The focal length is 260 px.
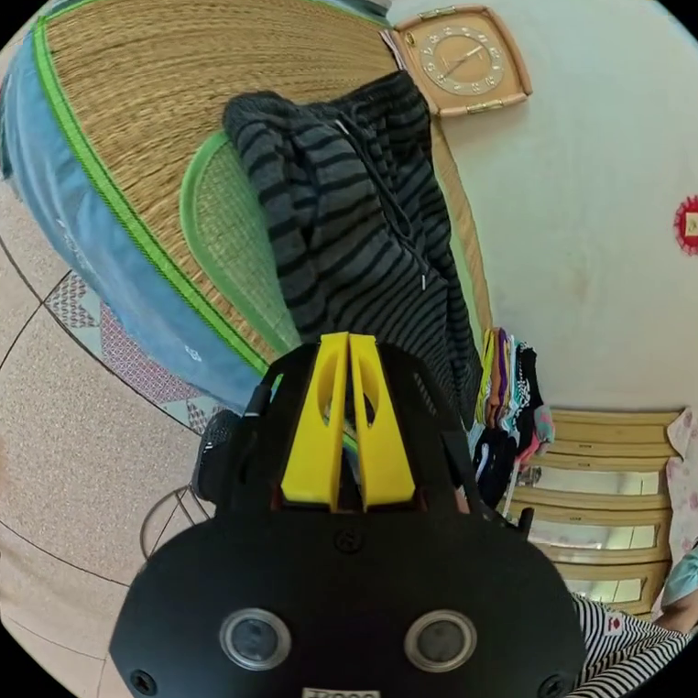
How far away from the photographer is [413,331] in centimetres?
54.4

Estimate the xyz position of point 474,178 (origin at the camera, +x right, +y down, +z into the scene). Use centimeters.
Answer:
(58.4, -78.6, 95.1)

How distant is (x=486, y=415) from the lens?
1.296 metres

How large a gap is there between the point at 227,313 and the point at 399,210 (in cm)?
36.9

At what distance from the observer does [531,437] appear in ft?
4.900

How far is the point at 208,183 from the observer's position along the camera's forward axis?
0.681ft

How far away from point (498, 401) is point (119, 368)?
158.7cm

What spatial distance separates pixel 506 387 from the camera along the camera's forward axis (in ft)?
3.931

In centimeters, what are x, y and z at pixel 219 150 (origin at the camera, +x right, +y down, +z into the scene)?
(-14.2, -21.6, 20.9)

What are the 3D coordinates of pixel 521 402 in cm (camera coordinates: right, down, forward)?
(87.2, 27.3, 111.6)

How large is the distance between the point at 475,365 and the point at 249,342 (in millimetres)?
1067

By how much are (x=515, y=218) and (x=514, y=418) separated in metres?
1.043

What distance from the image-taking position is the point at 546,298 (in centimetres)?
124.4

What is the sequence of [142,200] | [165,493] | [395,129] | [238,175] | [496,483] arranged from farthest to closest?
1. [496,483]
2. [165,493]
3. [395,129]
4. [238,175]
5. [142,200]

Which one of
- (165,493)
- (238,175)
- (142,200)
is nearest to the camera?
(142,200)

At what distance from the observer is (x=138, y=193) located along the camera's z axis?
0.154 metres

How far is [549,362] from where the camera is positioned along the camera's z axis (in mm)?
1601

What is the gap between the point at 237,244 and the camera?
24.6 centimetres

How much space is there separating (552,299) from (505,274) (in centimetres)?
34.4

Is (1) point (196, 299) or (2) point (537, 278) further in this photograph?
(2) point (537, 278)

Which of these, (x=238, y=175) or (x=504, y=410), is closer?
(x=238, y=175)

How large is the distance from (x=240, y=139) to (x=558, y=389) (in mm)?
2533

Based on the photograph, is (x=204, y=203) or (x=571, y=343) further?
(x=571, y=343)
